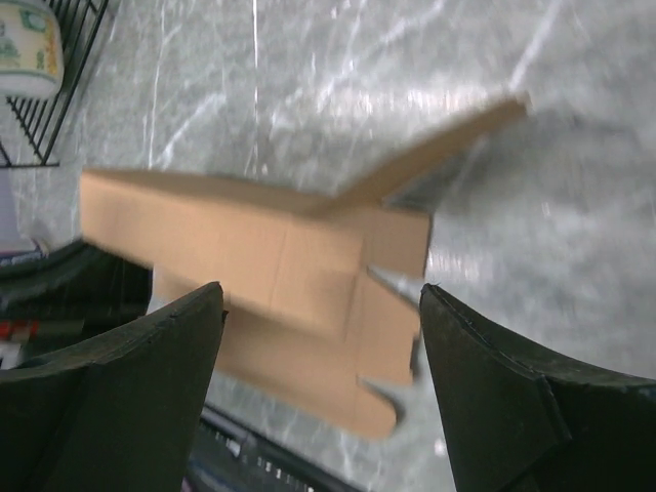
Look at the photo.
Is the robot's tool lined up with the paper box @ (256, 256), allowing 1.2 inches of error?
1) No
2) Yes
1)
